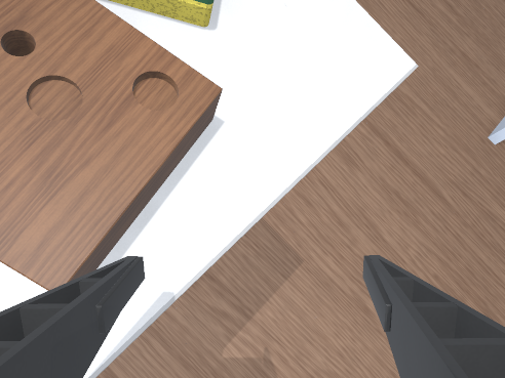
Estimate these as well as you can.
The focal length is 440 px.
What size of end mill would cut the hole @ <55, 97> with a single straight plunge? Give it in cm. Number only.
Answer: 2.1
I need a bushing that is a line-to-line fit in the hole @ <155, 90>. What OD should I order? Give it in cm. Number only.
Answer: 1.9
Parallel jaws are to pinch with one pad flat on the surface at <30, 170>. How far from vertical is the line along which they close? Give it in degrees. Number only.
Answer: 0
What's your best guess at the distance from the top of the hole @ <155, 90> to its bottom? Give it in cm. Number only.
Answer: 0.6
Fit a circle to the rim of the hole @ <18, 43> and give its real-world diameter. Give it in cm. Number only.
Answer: 1.3
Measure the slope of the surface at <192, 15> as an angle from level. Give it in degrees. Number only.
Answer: 90
